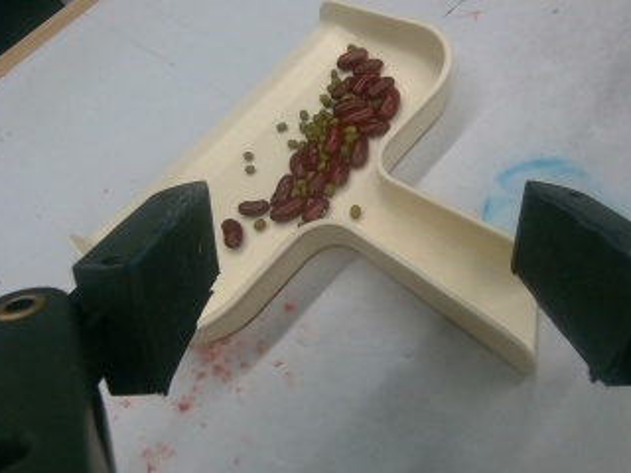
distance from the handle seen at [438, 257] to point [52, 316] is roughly 0.119 m
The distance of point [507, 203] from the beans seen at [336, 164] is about 0.072 m.
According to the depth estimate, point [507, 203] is 0.153 m from the camera.
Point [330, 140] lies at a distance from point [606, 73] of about 0.117 m.
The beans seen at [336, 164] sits 0.184 m from the camera.
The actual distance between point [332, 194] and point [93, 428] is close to 0.138 m.
